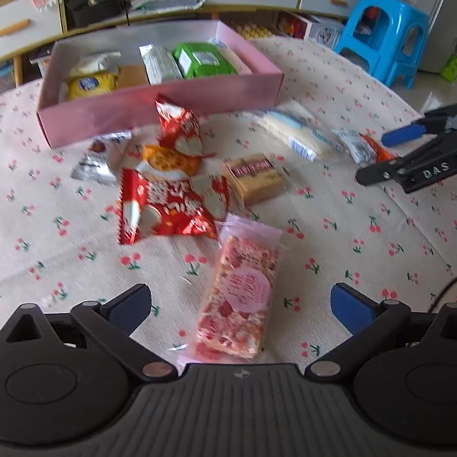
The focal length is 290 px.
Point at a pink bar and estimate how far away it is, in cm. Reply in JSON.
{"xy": [239, 296], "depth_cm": 15.2}
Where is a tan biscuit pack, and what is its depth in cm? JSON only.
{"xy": [257, 178], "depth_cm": 21.3}
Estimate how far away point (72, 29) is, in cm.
71.5
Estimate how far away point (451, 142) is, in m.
0.17
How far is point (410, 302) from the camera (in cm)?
19.1
